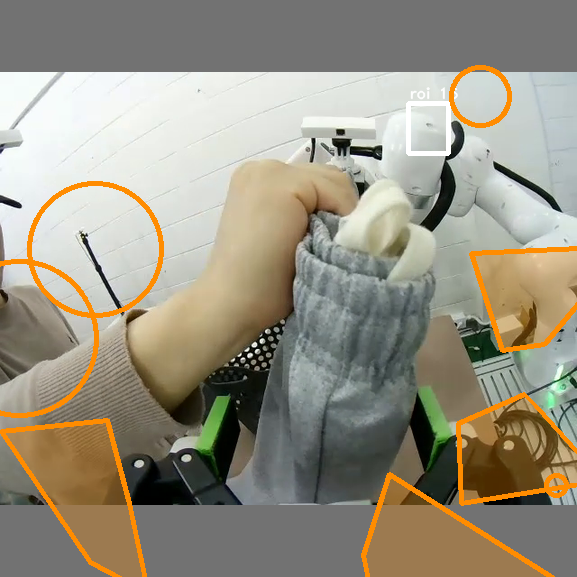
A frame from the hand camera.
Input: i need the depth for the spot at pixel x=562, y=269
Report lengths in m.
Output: 0.4 m from the camera.
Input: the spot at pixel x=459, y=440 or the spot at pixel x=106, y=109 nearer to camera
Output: Should be the spot at pixel x=459, y=440.
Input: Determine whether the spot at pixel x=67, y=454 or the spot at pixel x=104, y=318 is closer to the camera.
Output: The spot at pixel x=67, y=454 is closest.
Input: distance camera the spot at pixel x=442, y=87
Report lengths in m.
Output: The spot at pixel x=442, y=87 sits about 1.3 m away.
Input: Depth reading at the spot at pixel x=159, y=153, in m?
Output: About 1.7 m.
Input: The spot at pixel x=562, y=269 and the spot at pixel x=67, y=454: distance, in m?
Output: ~0.7 m
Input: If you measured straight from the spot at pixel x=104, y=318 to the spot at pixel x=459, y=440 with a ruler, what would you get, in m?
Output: Around 2.6 m, point to point.
